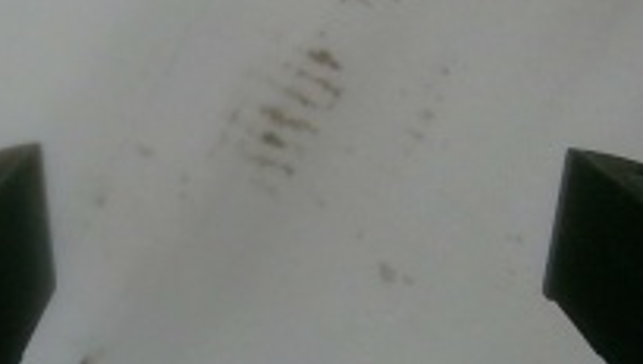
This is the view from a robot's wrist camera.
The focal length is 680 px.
1. What's the z-distance of the spot at (214, 92) from the camera, in centimetres? Leave out the unit.
31.8
2. If I drew a straight line from the spot at (189, 20) to the spot at (381, 249), how long would it be, in centimetres? Leave out the unit.
14.0
3. how about the spot at (224, 283), is it farther than 20 cm from the camera
Return a boolean.
true
4. Calculate the distance from the spot at (214, 92) to the spot at (224, 283). I need it in centimetres. Leave out the unit.
8.9
5. Say the depth of the spot at (152, 70). I need it in centimetres. Leave out the unit.
31.7
6. How far back from the lens is the spot at (381, 249), in centimetres? Leave out the unit.
31.6
7. Give me the depth of the spot at (114, 302). I need it in centimetres. Leave out the unit.
30.8
8. From the camera, how far is the spot at (29, 86), in centimetres? Leave out the unit.
31.4
